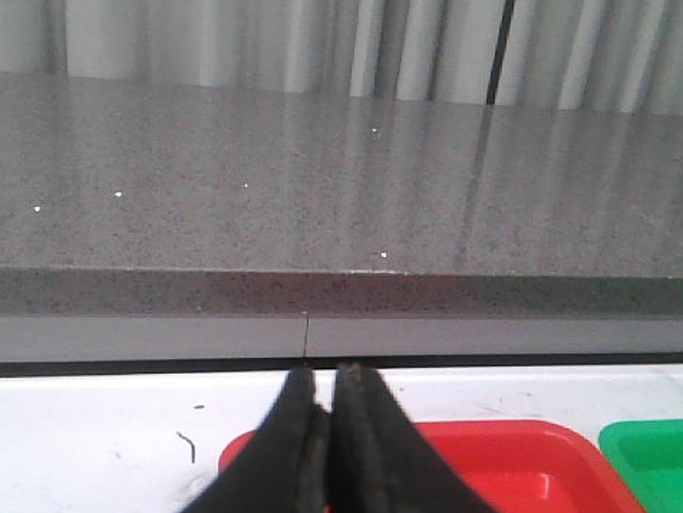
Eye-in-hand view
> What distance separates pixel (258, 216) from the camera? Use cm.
65.3
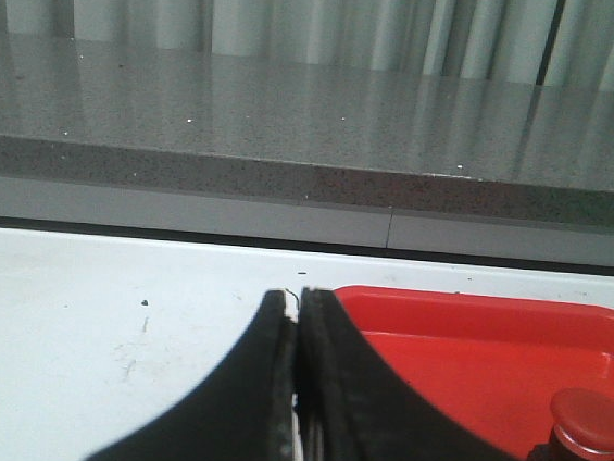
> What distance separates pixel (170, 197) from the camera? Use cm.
53.2
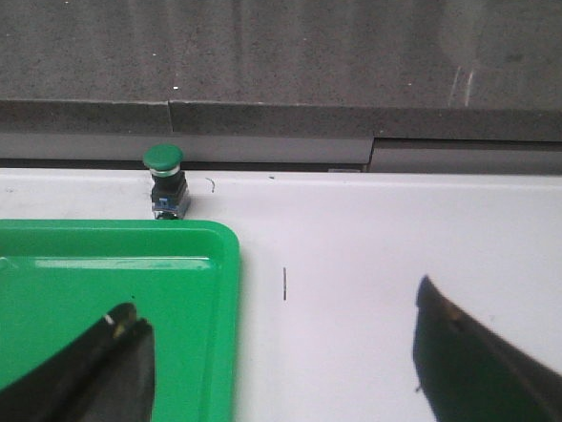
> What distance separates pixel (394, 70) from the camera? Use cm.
56.3
